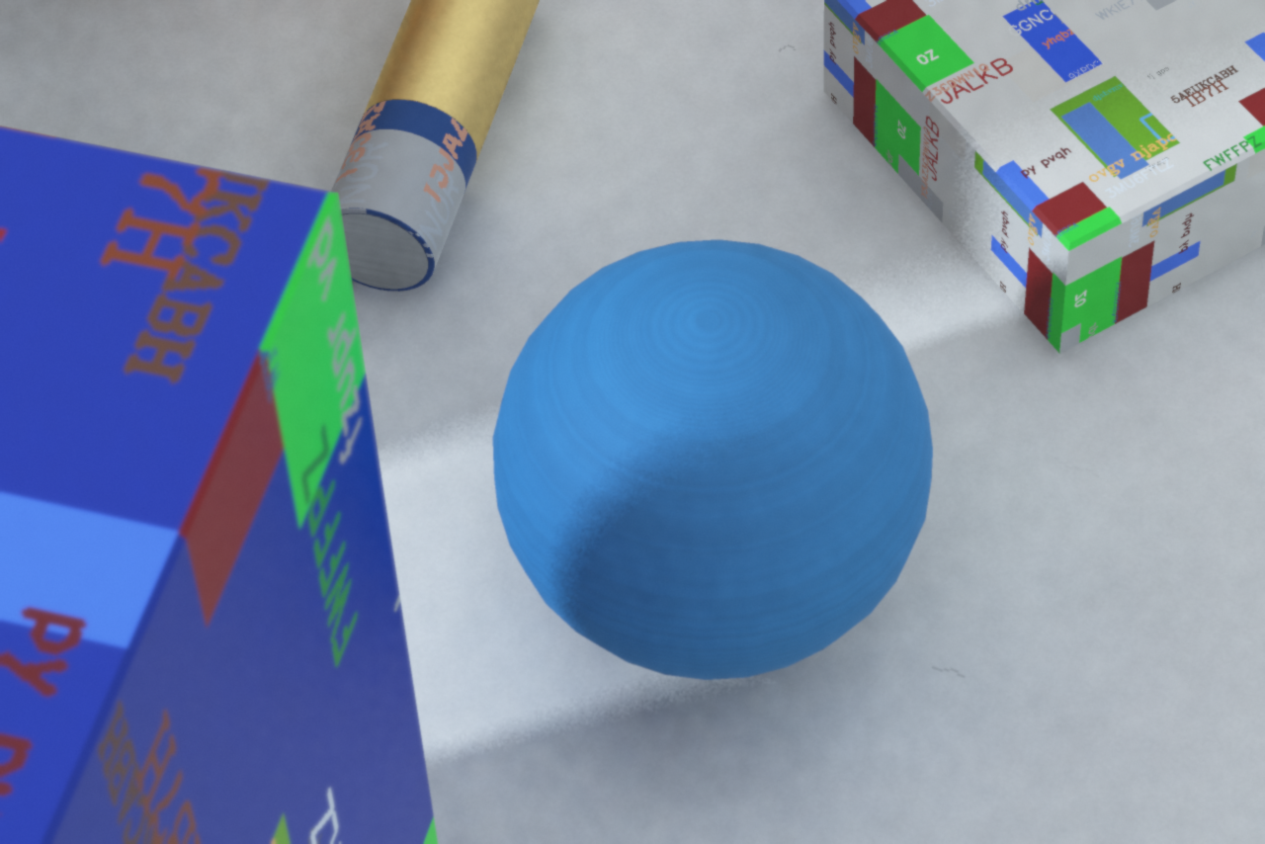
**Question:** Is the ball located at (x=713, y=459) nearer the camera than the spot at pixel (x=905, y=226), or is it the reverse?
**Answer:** The ball located at (x=713, y=459)

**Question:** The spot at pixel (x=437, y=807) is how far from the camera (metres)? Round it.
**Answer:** 0.56 m

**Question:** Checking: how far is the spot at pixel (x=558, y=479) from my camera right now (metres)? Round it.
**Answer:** 0.54 m

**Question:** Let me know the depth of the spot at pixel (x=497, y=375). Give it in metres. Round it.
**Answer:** 0.62 m

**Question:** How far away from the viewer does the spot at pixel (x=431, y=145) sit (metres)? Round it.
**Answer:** 0.62 m

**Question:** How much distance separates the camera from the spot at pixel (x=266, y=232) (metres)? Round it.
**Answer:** 0.41 m

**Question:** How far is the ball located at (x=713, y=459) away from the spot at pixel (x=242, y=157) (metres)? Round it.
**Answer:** 0.15 m

